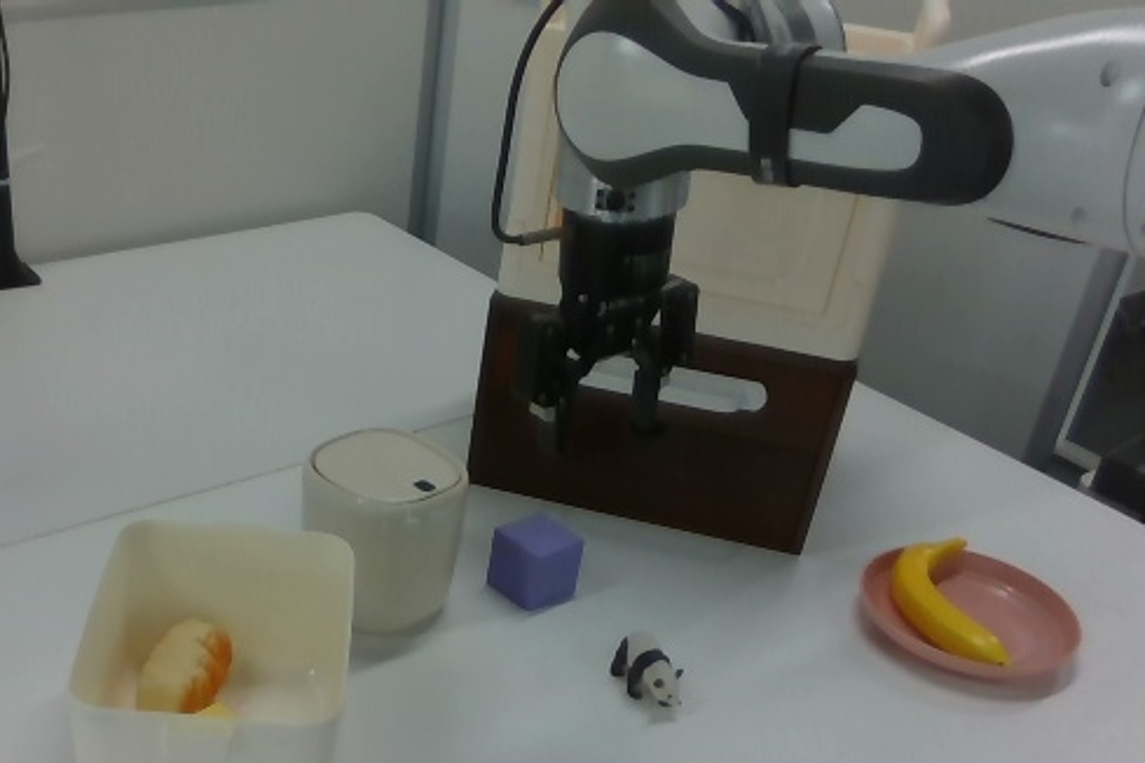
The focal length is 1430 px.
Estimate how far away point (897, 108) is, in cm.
65.6
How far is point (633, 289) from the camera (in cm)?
93.2
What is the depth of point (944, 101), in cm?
64.2
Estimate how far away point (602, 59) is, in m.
0.74
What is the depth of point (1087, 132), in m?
0.63
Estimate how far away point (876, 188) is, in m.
0.68
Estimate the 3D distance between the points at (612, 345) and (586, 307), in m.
0.04
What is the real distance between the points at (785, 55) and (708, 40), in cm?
4.4
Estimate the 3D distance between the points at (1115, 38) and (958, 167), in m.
0.08
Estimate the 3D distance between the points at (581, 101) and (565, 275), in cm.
19.7
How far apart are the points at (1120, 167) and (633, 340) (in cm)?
39.7
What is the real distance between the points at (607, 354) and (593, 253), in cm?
8.3
